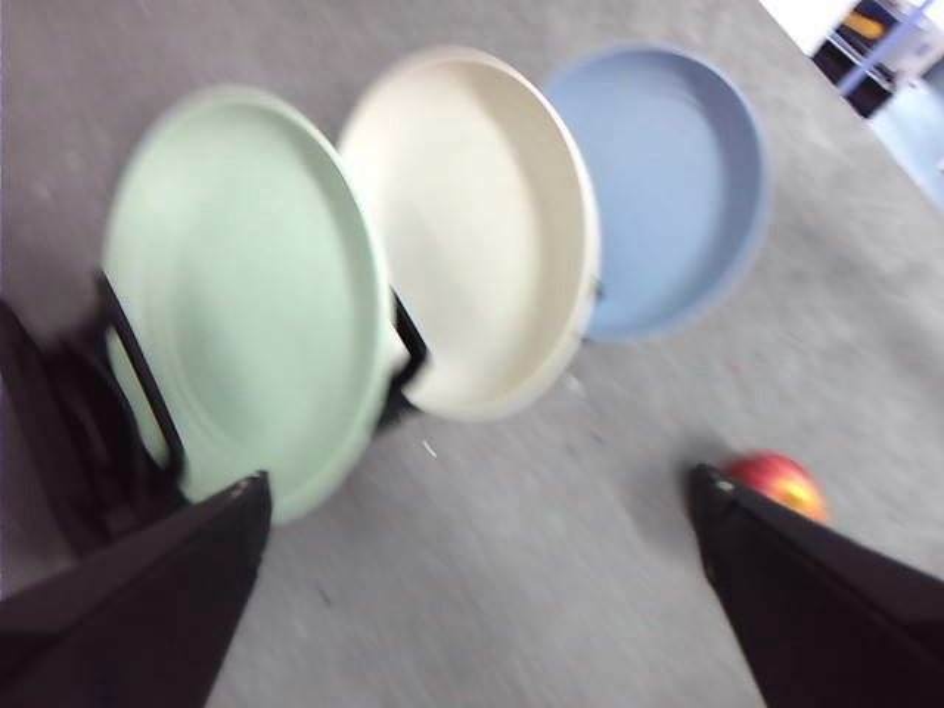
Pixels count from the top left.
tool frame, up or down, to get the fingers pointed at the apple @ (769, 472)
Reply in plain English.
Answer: Move down.
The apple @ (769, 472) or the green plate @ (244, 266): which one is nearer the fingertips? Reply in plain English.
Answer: That's the green plate.
